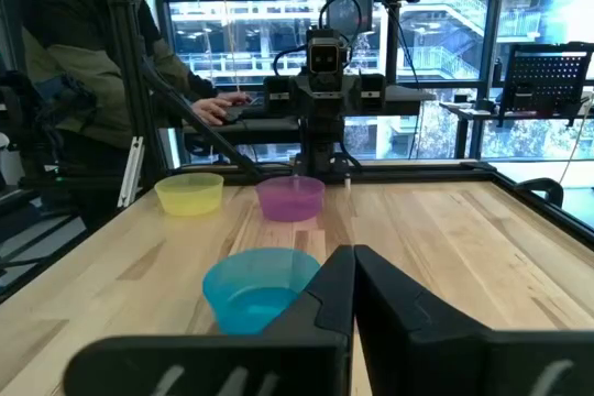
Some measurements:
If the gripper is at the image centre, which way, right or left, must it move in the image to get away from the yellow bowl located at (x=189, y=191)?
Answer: right
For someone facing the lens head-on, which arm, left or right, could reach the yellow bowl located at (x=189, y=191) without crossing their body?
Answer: right
